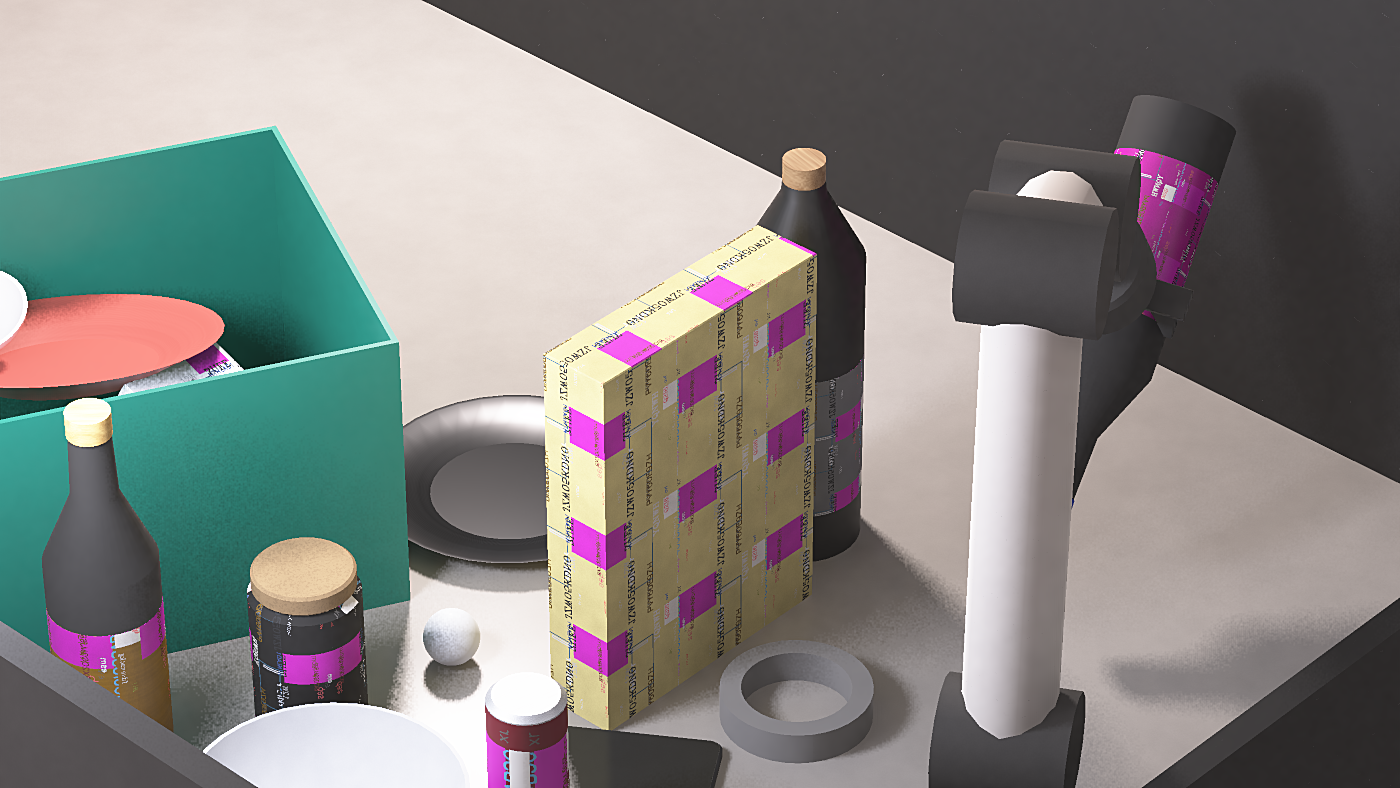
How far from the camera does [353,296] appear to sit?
3.327 meters

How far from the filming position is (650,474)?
316.2 cm

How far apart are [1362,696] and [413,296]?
93.7 cm

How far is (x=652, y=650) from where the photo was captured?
3.246 m

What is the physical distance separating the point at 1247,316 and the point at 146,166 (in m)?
0.814

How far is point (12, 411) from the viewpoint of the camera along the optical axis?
11.561 ft

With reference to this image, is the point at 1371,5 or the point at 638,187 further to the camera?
the point at 638,187

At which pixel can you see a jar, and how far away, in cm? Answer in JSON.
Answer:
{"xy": [306, 626], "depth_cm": 315.8}

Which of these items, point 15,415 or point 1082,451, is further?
point 15,415

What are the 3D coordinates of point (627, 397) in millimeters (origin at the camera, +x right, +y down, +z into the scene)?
(-47, 2, 3107)

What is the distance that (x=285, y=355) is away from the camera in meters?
3.583

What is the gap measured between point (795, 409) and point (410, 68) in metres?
0.819

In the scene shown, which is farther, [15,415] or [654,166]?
[654,166]

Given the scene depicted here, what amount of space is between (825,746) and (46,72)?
110.0cm

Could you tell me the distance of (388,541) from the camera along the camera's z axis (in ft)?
10.936

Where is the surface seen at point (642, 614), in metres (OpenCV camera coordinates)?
(-0.039, 0.149, 3.220)

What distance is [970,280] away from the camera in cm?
286.3

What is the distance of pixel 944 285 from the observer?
3.699m
